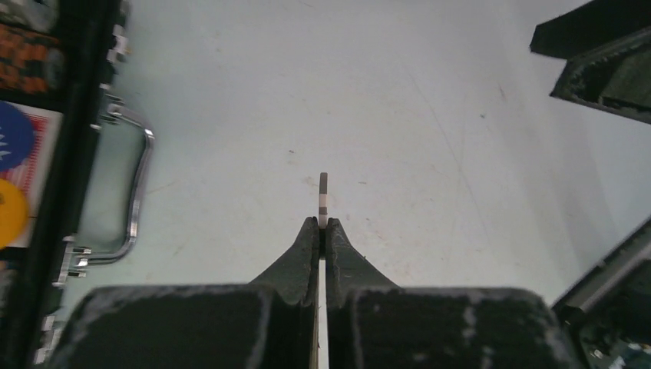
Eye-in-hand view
The distance from the pale desk located at (430, 115) to the silver handle located at (135, 201) is thirty centimetres.
The estimated depth of the pale desk located at (430, 115) from the camera is thirty-seven centimetres.
Of the pair the spot at (410, 259) and the spot at (229, 182), the one farther out is the spot at (410, 259).
